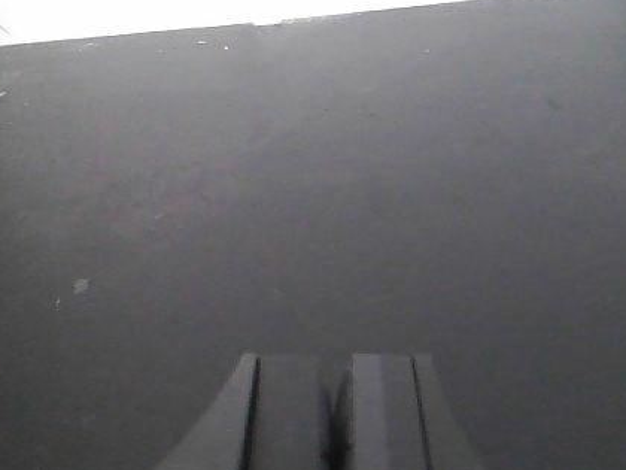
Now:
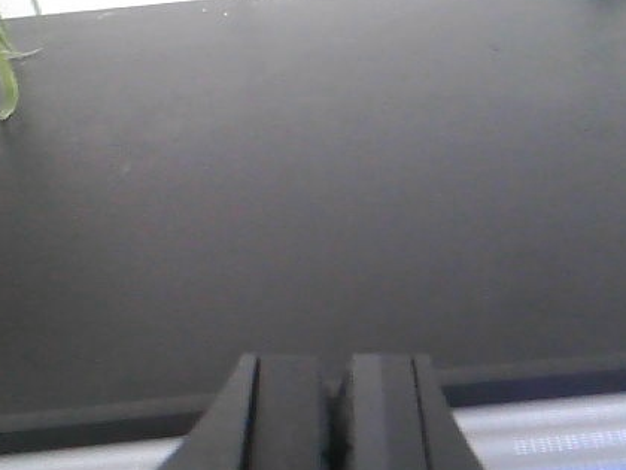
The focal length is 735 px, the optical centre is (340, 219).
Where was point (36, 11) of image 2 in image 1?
[6, 39]
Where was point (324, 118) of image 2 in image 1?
[346, 208]
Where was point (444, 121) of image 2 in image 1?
[506, 220]
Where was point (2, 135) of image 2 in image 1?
out of view
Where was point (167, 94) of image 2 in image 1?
[149, 163]
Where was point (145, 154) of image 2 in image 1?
[112, 261]
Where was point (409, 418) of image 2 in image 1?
on the gripper
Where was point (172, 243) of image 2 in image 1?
[133, 430]
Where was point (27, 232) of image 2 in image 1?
out of view
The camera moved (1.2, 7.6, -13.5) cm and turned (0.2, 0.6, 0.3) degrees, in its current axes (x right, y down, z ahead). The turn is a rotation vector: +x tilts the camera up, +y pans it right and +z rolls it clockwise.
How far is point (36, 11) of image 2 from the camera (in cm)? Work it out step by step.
Match in image 1: (6, 39)
Lens distortion: small
With the camera's turn undone = (6, 39) rotated by (-0.2, -0.6, -0.3) degrees = (-4, 43)
Shift in x = -4 - 36 = -40 px
Pixels from centre = -4 - 340 = -344 px
Depth = (focal length · move right - pixels from centre · move ahead) / shift = (735 · 1.2 - (-344) · (-13.5)) / (-40) = (882 - 4644) / (-40) = -3762 / (-40) = 94.0 cm
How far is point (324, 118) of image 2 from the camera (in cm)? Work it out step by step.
Match in image 1: (346, 208)
Lens distortion: small
With the camera's turn undone = (346, 208) rotated by (-0.2, -0.6, -0.3) degrees = (338, 211)
Shift in y = 211 - 118 = 93 px
Pixels from centre = 211 - 219 = -8 px
Depth = (focal length · move down - pixels from centre · move ahead) / shift = (735 · 7.6 - (-8) · (-13.5)) / 93 = (5586 - 108) / 93 = 5478 / 93 = 58.9 cm
